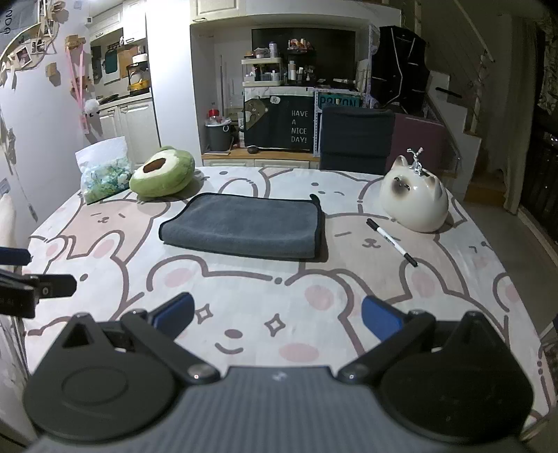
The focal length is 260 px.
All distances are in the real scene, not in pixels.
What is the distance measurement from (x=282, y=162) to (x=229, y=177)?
157.8 centimetres

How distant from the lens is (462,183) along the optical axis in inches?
79.14

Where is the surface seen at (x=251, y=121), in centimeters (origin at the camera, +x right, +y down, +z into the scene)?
(-24.0, -100.6, 209.9)

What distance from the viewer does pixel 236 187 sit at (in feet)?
2.079

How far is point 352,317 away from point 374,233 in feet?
0.686

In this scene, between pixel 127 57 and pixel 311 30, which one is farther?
pixel 127 57

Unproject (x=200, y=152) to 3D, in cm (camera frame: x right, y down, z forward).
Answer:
(-72.0, -78.0, 221.9)

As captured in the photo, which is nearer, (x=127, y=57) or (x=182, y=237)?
(x=182, y=237)

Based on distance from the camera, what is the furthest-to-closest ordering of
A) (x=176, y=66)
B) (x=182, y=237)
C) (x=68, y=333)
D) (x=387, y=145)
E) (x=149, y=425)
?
(x=176, y=66) > (x=387, y=145) > (x=182, y=237) > (x=68, y=333) > (x=149, y=425)

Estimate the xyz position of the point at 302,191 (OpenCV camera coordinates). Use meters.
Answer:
(0.057, -0.109, 0.614)

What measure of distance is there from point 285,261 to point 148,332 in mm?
358

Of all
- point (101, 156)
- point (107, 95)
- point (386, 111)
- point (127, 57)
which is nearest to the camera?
point (101, 156)

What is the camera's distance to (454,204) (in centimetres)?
57.6

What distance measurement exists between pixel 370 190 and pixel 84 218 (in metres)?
0.757

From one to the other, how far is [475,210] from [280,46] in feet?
7.694

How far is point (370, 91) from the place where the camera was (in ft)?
5.487

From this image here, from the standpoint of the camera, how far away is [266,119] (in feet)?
6.781

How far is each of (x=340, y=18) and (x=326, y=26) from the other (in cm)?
34.9

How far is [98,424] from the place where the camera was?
0.031 meters

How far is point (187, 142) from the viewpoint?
7.116 feet

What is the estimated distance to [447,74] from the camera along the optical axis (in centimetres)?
145.7

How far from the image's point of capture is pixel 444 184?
2054mm

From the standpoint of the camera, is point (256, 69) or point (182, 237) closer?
point (182, 237)
